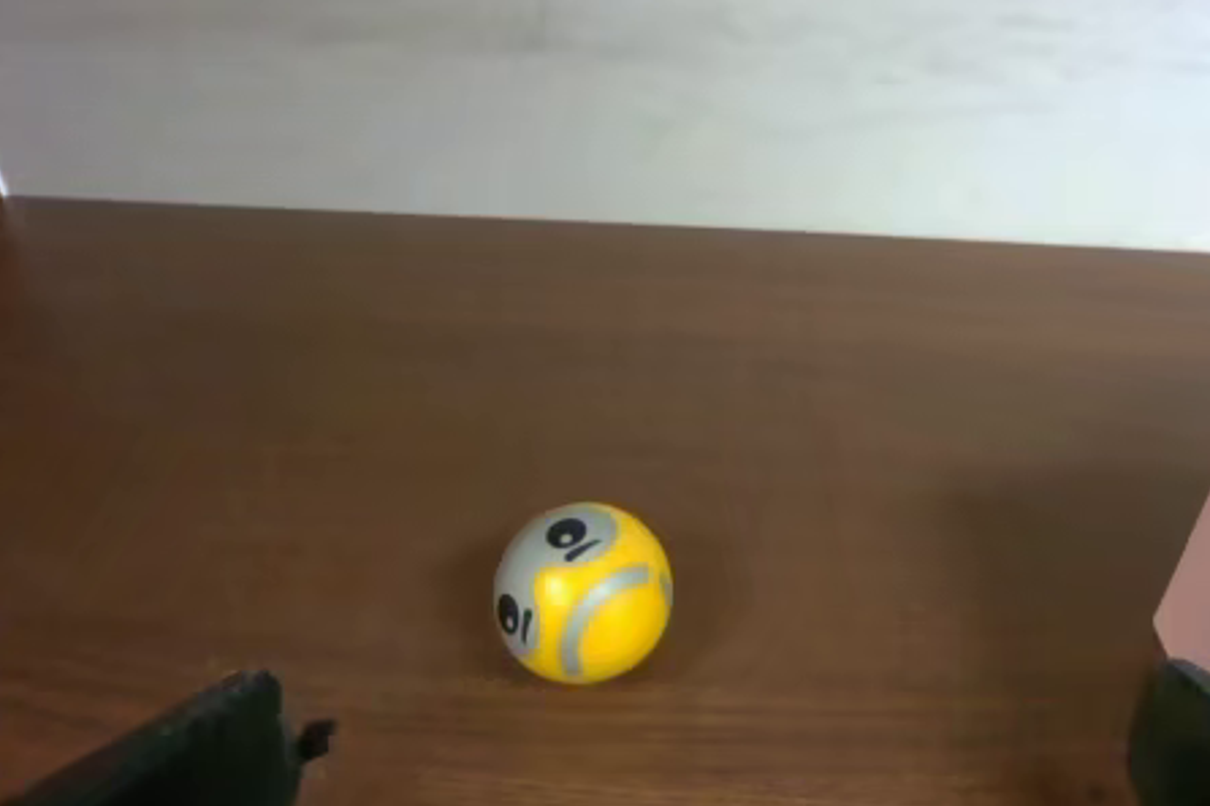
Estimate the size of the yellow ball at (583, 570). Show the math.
True size: about 5.7 cm
Edge pixels: (583, 503), (583, 682)
Size in pixels = 682 - 503 = 179 px
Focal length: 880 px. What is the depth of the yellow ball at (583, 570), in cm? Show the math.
Depth = focal length * true size / size in pixels = 880 * 5.7 / 179 = 28.0 cm
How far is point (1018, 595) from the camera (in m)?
0.338
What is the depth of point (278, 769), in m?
0.093
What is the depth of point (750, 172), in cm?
59.9
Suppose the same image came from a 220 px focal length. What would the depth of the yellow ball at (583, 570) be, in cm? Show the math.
Depth = focal length * true size / size in pixels = 220 * 5.7 / 179 = 7.0 cm
